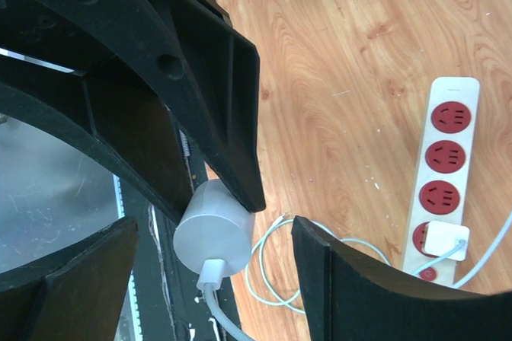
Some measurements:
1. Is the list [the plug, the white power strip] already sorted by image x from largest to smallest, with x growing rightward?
No.
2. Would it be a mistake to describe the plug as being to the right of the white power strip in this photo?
Yes.
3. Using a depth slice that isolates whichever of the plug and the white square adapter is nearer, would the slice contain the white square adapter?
No.
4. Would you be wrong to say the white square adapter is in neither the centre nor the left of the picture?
No.
